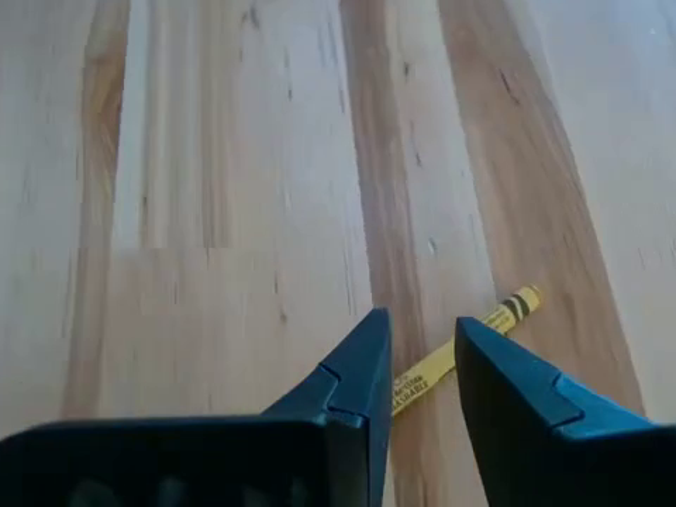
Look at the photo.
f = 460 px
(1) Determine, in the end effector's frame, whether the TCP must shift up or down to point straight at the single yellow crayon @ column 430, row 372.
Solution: down
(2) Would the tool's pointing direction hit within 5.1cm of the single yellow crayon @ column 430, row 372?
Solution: yep
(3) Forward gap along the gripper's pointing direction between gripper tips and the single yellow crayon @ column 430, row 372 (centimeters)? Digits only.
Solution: 3.0
